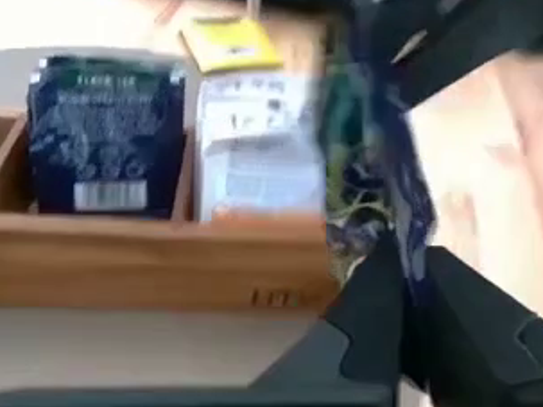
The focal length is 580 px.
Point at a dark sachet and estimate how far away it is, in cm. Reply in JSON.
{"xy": [106, 101], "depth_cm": 25.6}
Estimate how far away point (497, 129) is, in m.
0.43
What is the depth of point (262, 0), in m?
0.51
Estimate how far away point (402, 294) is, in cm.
8.4
